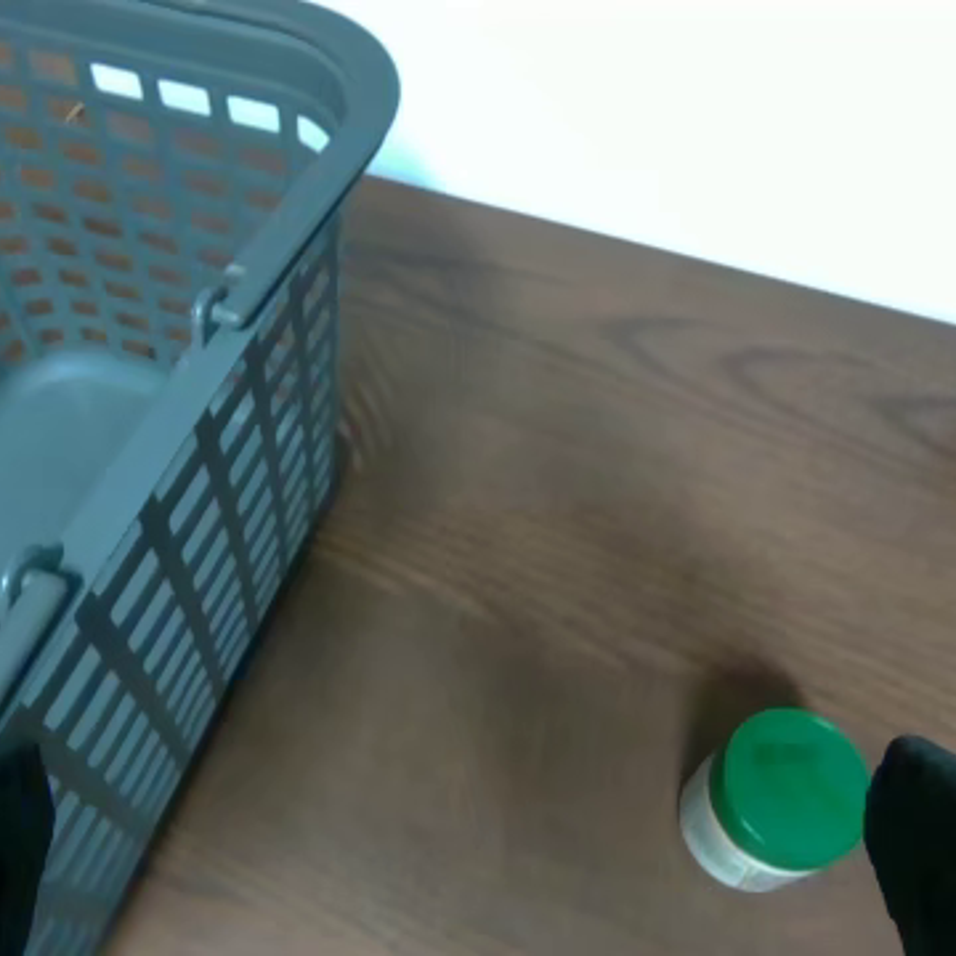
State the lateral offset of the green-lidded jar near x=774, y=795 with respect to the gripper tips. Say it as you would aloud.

Right by fourteen centimetres.

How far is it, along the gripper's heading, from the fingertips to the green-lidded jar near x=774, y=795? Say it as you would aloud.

Twenty centimetres.

